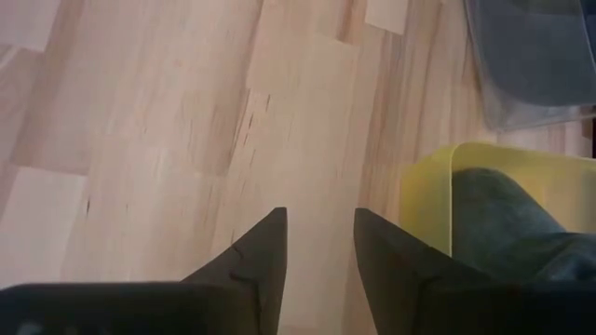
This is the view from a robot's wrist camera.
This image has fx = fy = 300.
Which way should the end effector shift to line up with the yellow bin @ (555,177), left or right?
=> right
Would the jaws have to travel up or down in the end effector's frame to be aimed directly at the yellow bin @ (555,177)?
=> down
